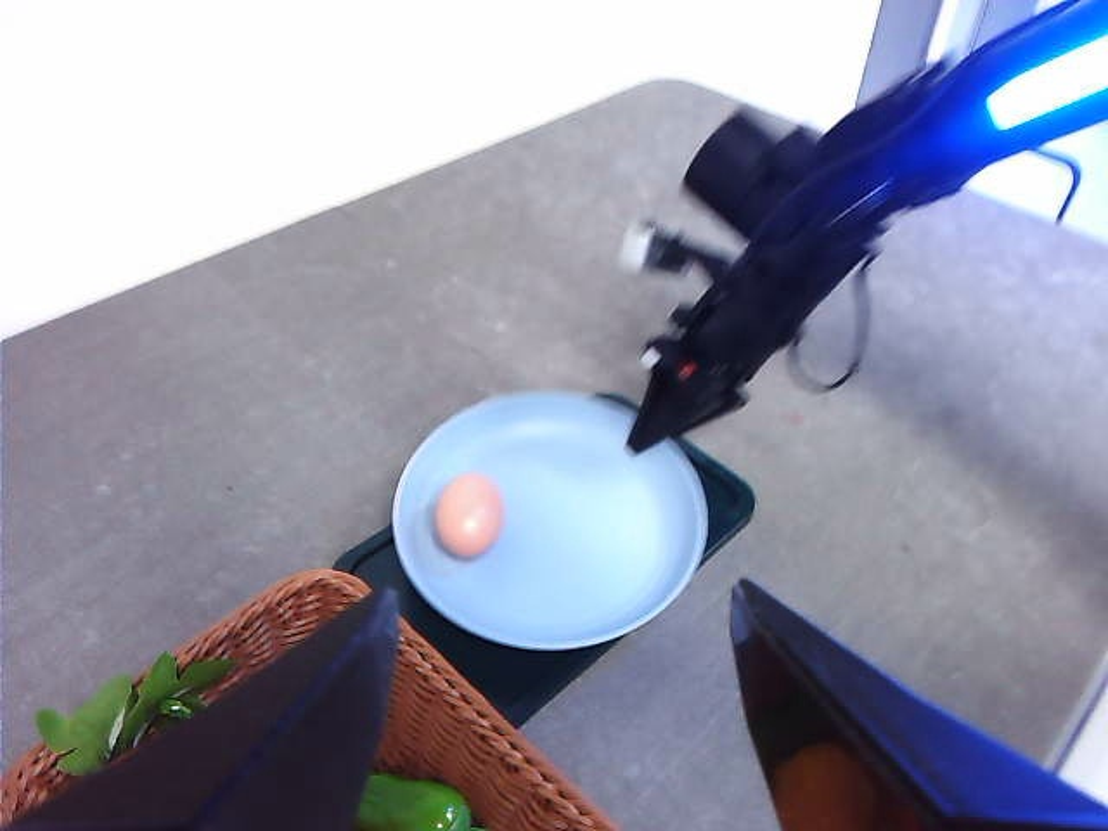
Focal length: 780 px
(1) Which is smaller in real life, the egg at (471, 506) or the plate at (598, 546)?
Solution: egg
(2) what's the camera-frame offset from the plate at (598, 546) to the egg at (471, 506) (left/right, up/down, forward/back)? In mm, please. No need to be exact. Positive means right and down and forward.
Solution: [-85, -30, -19]
